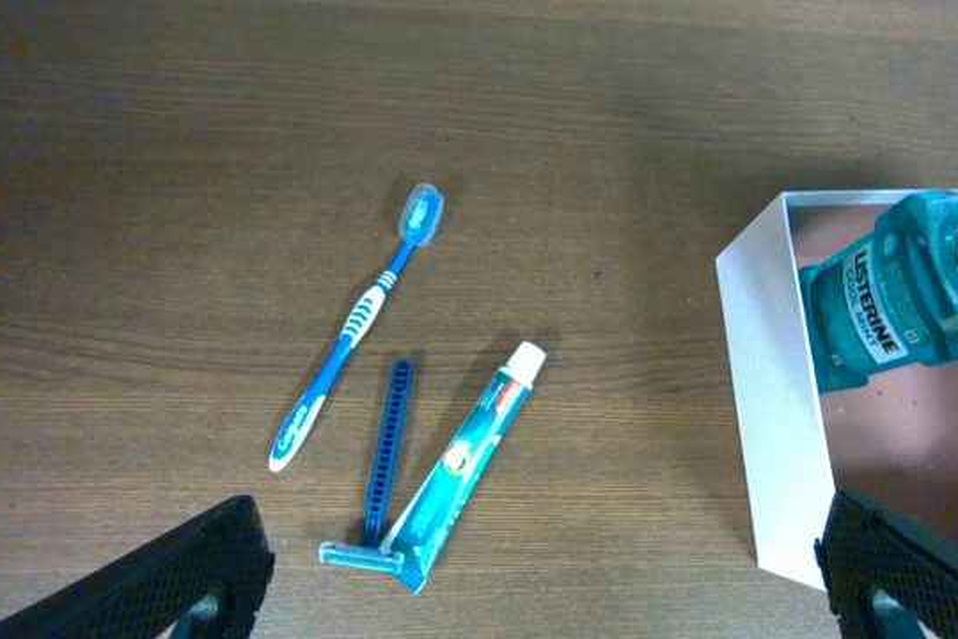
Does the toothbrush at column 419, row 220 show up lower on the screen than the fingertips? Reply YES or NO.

NO.

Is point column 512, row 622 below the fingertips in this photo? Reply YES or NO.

YES.

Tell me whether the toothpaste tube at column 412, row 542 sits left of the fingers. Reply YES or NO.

YES

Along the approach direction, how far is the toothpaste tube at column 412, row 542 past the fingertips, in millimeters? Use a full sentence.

Along where the gripper points, the separation between its tips and the toothpaste tube at column 412, row 542 is 151 millimeters.

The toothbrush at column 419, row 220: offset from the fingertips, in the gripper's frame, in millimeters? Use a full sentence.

It's 78 millimeters to the left, 27 millimeters down and 267 millimeters forward.

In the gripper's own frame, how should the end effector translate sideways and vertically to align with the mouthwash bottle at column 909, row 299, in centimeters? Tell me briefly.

Go 15.6 centimeters to the right and 2.8 centimeters down.

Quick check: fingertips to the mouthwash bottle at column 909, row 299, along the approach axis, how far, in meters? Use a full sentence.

Projected onto the approach axis, the distance from the fingertips to the mouthwash bottle at column 909, row 299 comes to 0.156 meters.

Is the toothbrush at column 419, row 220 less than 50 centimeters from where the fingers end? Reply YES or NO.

YES

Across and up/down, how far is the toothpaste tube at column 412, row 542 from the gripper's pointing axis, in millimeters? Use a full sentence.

Move the gripper 72 millimeters to the left and 168 millimeters down.

